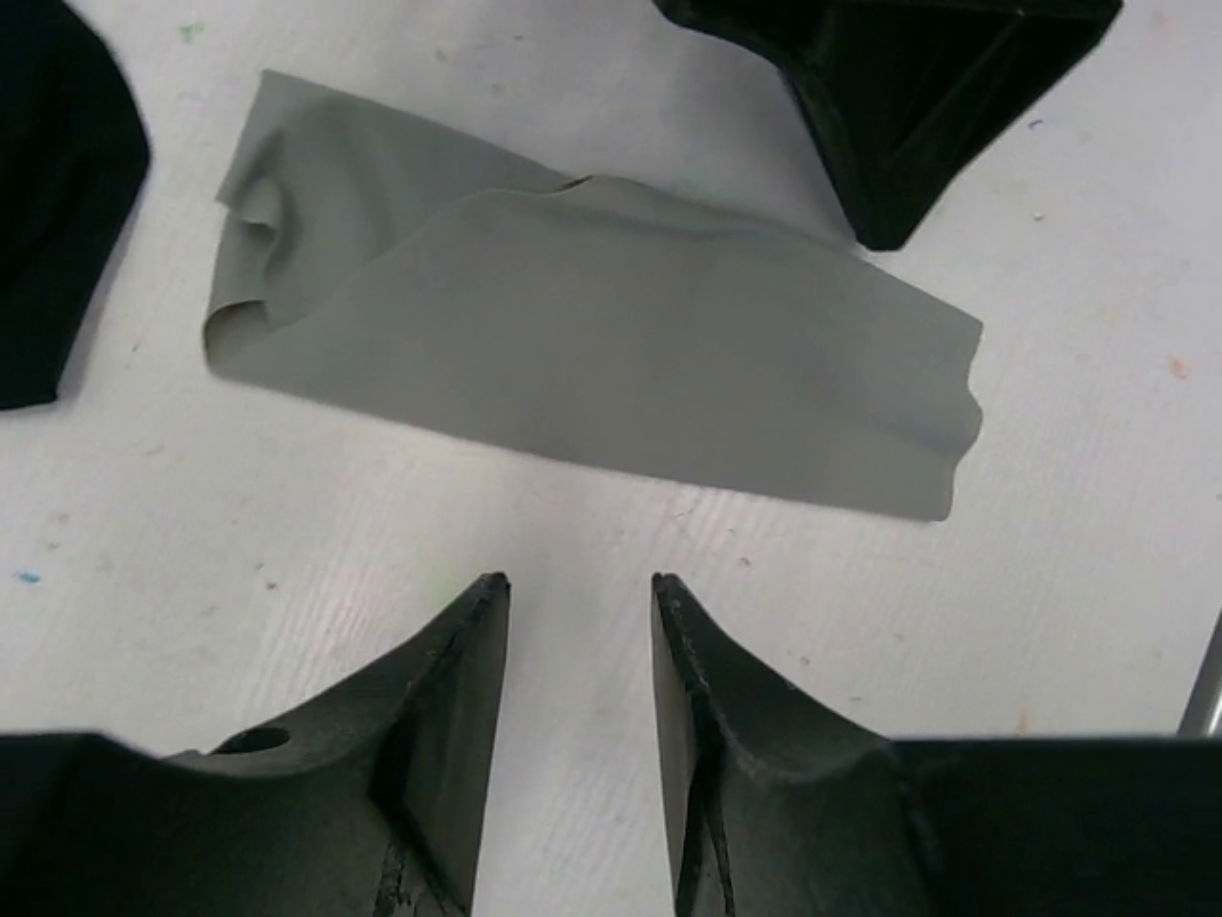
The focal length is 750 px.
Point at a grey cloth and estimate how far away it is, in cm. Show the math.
Position in the image: (413, 276)
Endpoints: (229, 219), (971, 443)
Apparent size = sqrt((971 - 229)**2 + (443 - 219)**2) = 775 px
Actual size ~ 23.6 cm
Depth = focal length * actual size / apparent size = 750 * 23.6 / 775 = 22.8 cm
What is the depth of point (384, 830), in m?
0.063
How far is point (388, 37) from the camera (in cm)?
21.7
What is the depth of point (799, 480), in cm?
23.2
